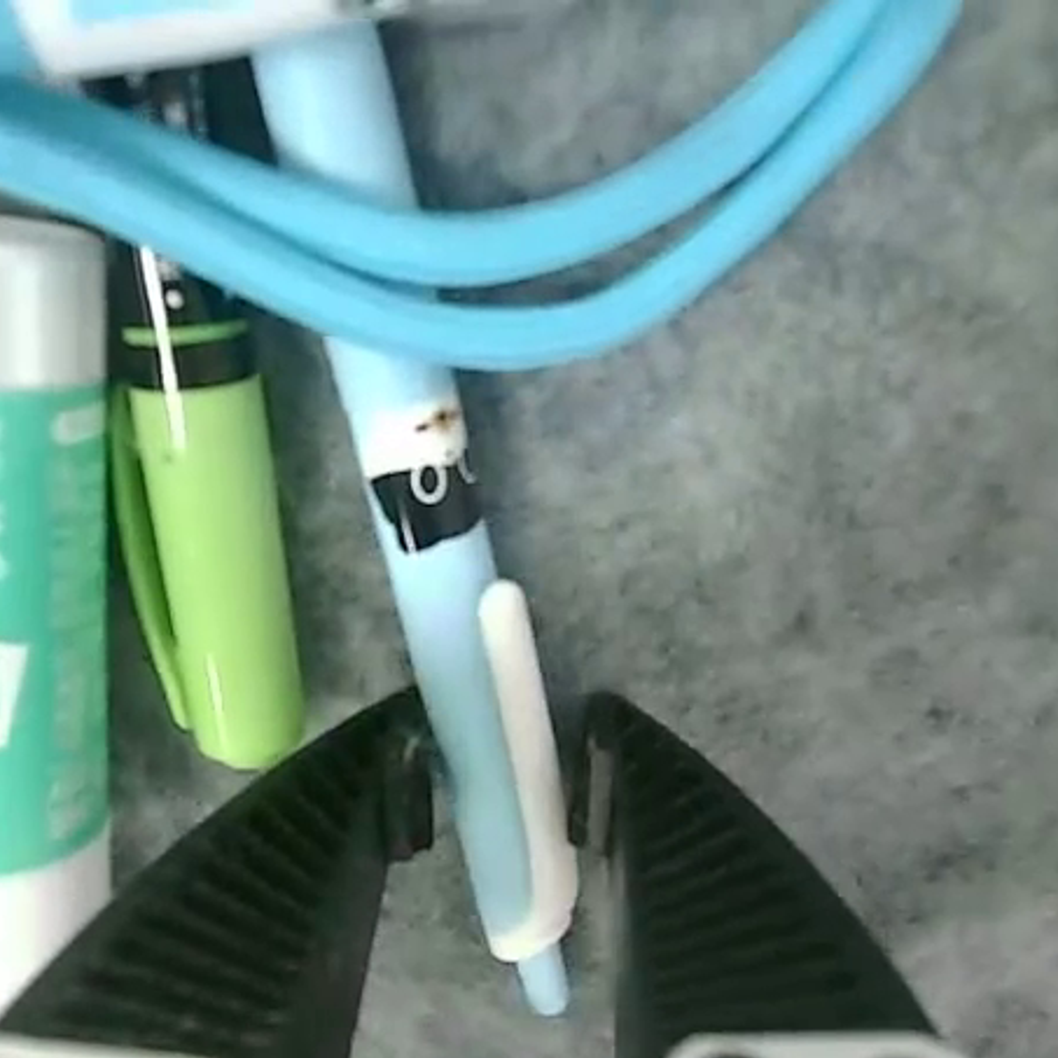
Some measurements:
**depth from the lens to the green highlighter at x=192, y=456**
0.10 metres

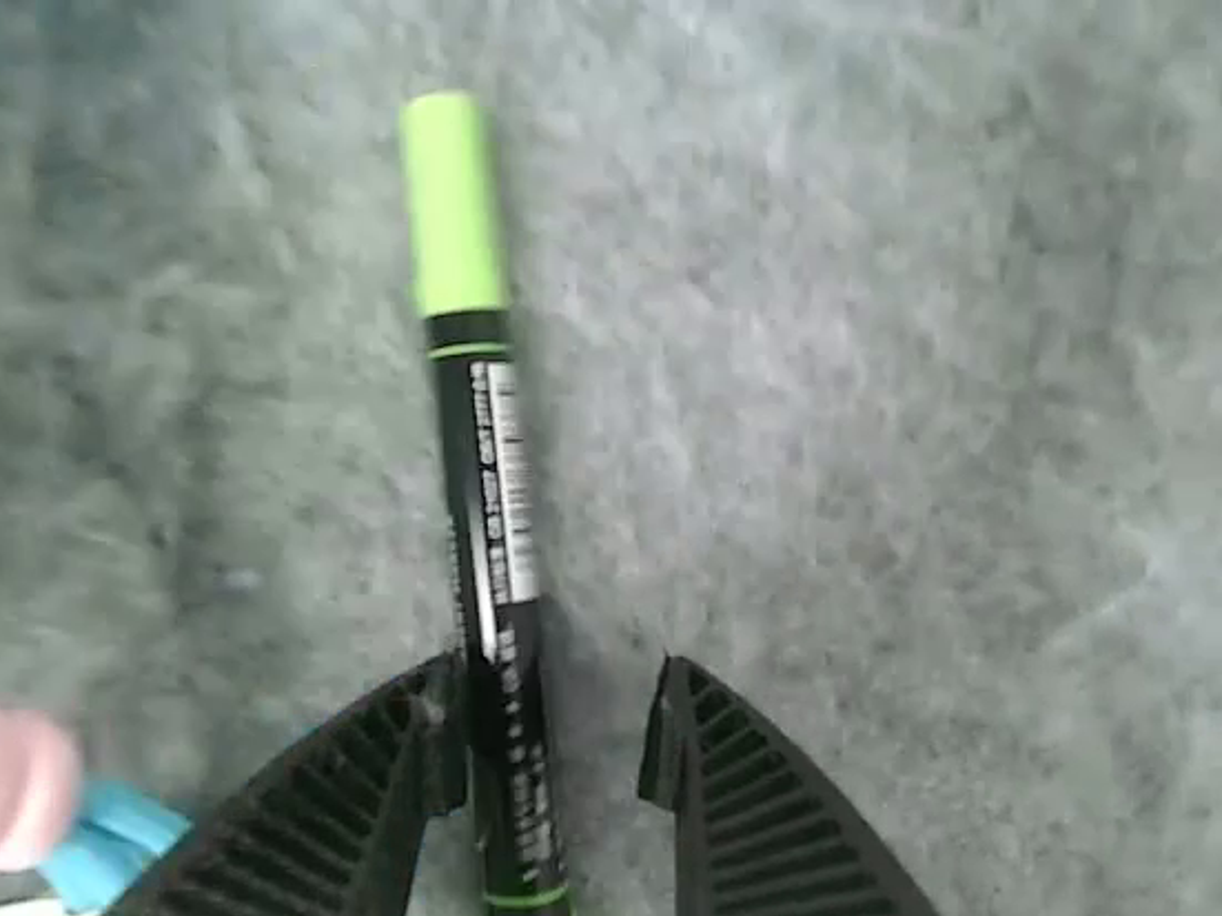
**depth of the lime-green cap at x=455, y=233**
0.13 metres

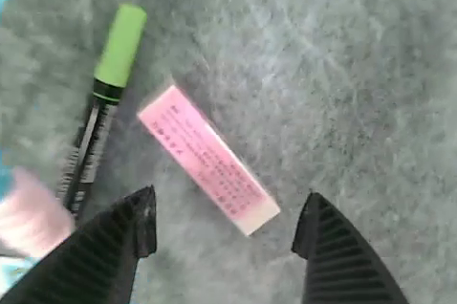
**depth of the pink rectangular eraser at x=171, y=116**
0.15 metres

